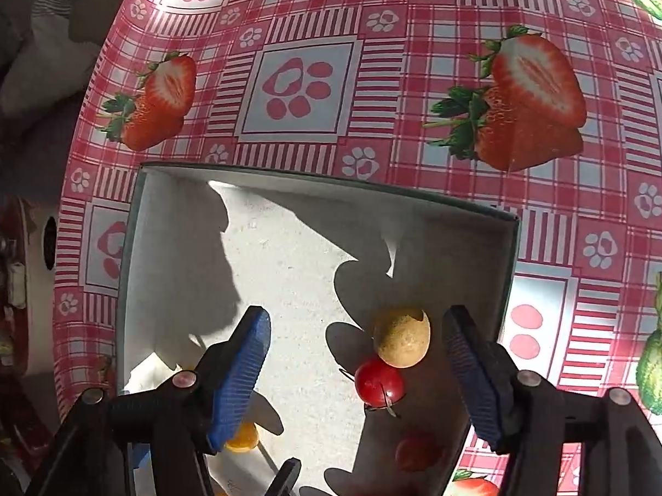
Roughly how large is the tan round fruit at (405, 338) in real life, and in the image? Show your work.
Physical span ≈ 2.4 cm
Edges: (373, 338), (430, 338)
Span in pixels = 430 − 373 = 57 px
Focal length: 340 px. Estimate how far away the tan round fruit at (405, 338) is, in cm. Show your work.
Distance from the camera = focal length × physical span / span in pixels = 340 × 2.4 / 57 = 14.3 cm
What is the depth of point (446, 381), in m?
0.146
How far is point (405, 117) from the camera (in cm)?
17.0
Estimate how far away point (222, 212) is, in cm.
19.4
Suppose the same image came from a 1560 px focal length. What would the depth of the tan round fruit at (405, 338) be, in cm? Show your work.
Distance from the camera = focal length × physical span / span in pixels = 1560 × 2.4 / 57 = 65.7 cm
